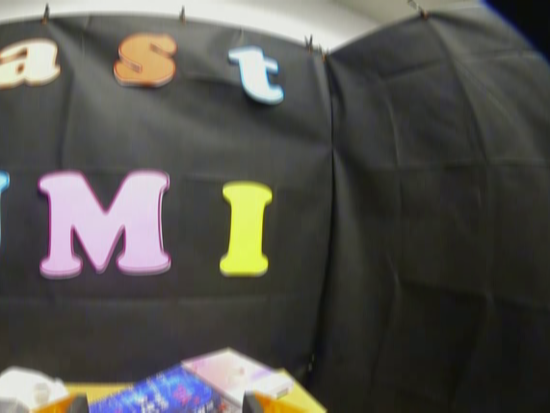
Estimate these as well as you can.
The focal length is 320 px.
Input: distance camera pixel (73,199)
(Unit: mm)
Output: 701 mm
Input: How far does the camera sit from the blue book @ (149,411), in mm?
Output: 436 mm
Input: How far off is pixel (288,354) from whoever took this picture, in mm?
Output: 977 mm
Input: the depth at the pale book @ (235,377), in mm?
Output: 589 mm
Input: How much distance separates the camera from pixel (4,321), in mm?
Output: 548 mm
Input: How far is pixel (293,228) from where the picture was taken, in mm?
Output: 1037 mm
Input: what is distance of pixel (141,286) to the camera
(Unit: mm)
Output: 762 mm
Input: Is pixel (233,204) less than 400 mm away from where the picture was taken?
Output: no
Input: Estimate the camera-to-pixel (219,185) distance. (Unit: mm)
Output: 922 mm
